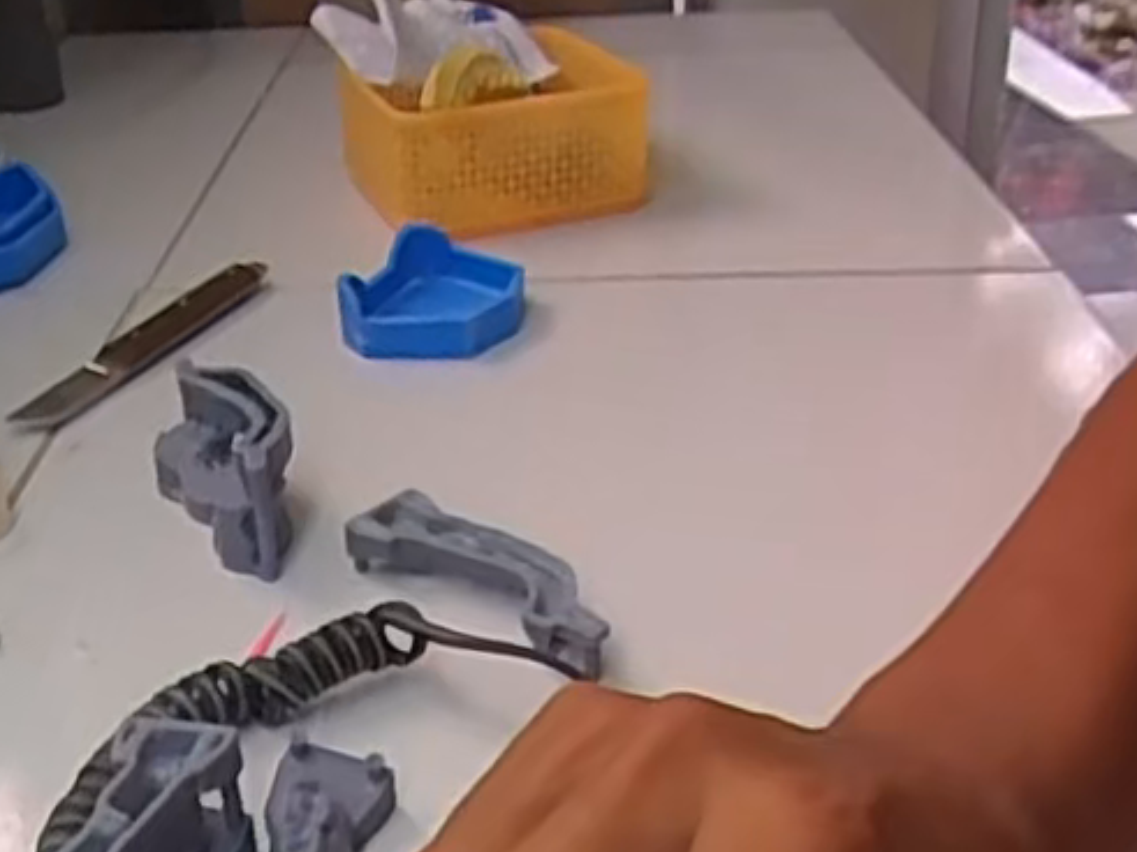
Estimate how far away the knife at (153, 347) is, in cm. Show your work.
Opposite edges: (19, 431), (263, 263)
Actual size parallel to the image plane: about 11.9 cm
Size in the image = sqrt((263 - 19)^2 + (431 - 263)^2) = 296 px
Focal length: about 1400 px
Distance = focal length * actual size / size in the image = 1400 * 11.9 / 296 = 56.3 cm
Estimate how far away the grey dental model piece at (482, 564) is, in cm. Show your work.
Opposite edges: (353, 516), (606, 640)
Actual size parallel to the image plane: about 8.0 cm
Size in the image = sqrt((606 - 353)^2 + (640 - 516)^2) = 282 px
Distance = focal length * actual size / size in the image = 1400 * 8.0 / 282 = 39.7 cm
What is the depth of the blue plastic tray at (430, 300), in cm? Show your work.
Opposite edges: (336, 291), (525, 291)
Actual size parallel to the image plane: about 7.8 cm
Size in the image = 525 - 336 = 189 px
Distance = focal length * actual size / size in the image = 1400 * 7.8 / 189 = 57.8 cm
